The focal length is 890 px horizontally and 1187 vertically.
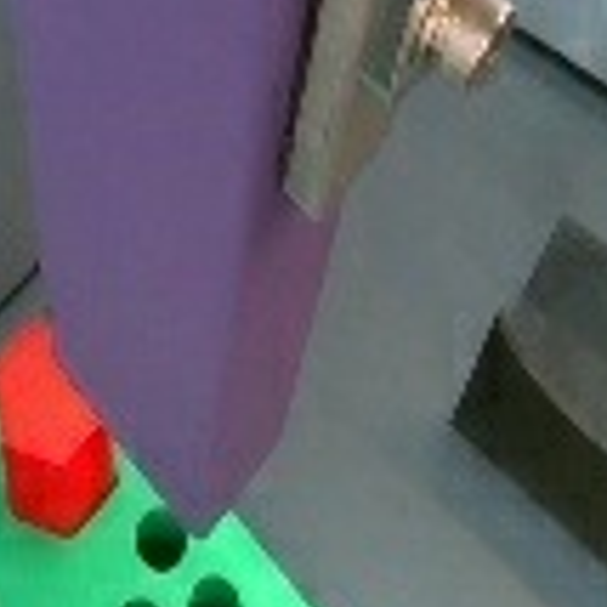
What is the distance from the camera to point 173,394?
19.4cm

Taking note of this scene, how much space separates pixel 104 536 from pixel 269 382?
0.664 ft

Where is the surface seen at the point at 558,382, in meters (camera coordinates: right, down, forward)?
(0.130, 0.030, 0.508)

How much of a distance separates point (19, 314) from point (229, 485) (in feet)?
0.954

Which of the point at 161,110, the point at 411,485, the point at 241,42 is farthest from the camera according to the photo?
the point at 411,485

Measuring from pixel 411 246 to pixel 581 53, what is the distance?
0.558 feet

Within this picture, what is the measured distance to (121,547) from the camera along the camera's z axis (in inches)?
14.98

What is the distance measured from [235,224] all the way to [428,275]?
1.317ft

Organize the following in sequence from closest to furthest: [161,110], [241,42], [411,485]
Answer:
1. [241,42]
2. [161,110]
3. [411,485]

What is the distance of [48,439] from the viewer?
13.37 inches

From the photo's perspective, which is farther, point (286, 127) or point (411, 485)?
point (411, 485)

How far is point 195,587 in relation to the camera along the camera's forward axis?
38.0cm

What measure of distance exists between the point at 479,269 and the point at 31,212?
0.258 m

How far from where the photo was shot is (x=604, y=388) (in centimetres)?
51.1

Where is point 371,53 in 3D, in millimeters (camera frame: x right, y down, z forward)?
(8, -23, 113)

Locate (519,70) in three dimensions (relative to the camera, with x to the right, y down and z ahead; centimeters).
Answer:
(14.0, -11.7, 62.2)

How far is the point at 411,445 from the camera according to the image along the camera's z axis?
0.484 meters

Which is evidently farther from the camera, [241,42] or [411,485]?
[411,485]

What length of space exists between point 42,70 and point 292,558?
1.033ft

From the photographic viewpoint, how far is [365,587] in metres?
0.447

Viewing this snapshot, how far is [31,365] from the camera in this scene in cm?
35.2

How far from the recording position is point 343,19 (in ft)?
0.365
